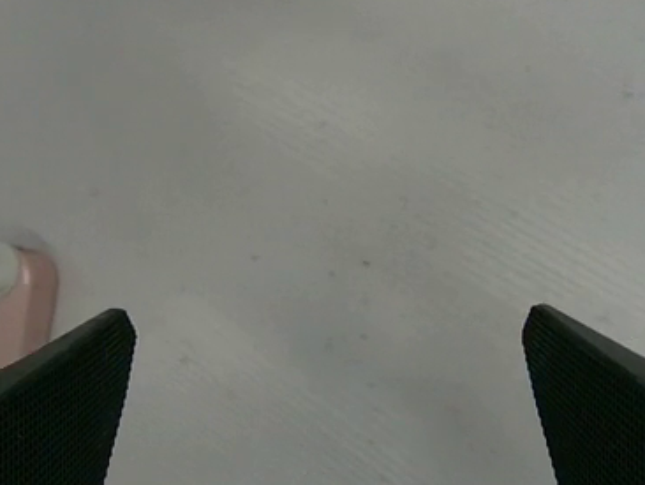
Query: The spot at pixel (630, 268) vs the spot at pixel (76, 164): is the first one nearer the camera? Reply YES or NO.
Result: YES
Query: If you stretched a string from the spot at pixel (76, 164) straight to the spot at pixel (355, 242), how long would it be? Tell me briefly.
Result: 14.0 cm
Query: How far is the spot at pixel (355, 242) from where the picture was taken? Tell me briefly.
Result: Estimated at 30.5 cm.
Query: Of the spot at pixel (23, 459) and the spot at pixel (325, 126), which one is farther from the camera? Tell me briefly.
Result: I'd go with the spot at pixel (325, 126).
Query: How far does the spot at pixel (325, 126) sit from the spot at pixel (418, 381)? Tell me briefly.
Result: The distance is about 12.0 cm.
